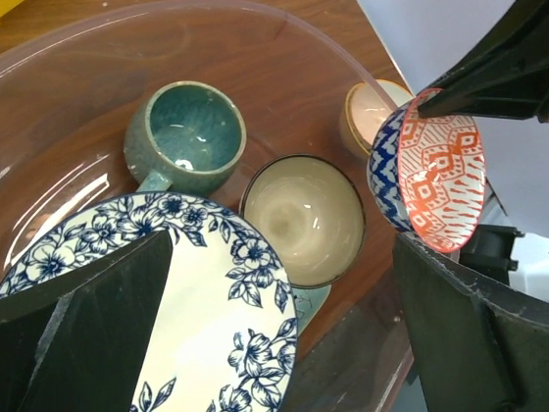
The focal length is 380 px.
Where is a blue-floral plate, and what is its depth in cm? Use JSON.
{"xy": [220, 355], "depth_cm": 30.3}
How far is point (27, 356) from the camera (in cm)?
7.1
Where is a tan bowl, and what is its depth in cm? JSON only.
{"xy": [300, 201], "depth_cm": 41.6}
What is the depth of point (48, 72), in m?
0.23
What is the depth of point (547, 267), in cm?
39.3
